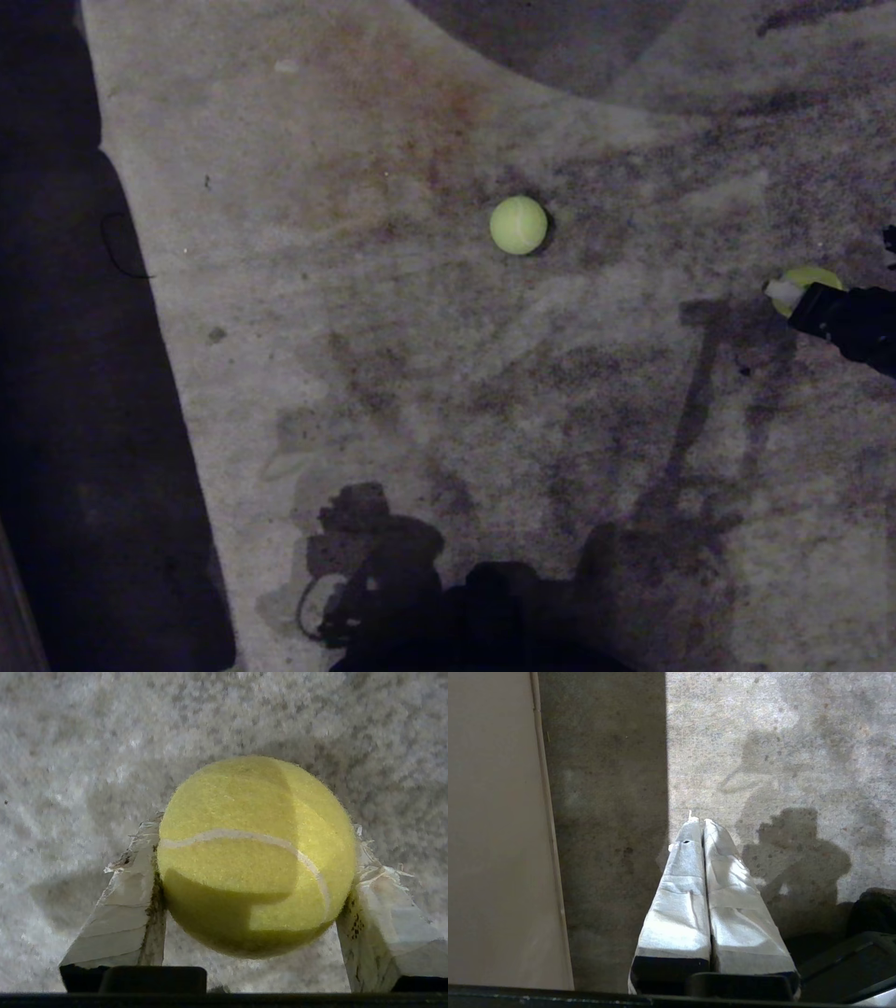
[request] From this vantage point, how far off is the carpet at (x=15, y=765)? Reply in plain English.
[reply] The depth is 14.4cm.
[request] Based on this photo, what's the distance between the carpet at (x=15, y=765) and the surface at (x=399, y=863)? Reply in plain English.
[reply] About 18.6cm.
[request] Guess how far the surface at (x=399, y=863) is from the lens. Reply in plain English.
[reply] Somewhere near 13.4cm.
[request] Does the camera see the surface at (x=293, y=744) from a shorter distance than the surface at (x=70, y=791)?
[reply] yes
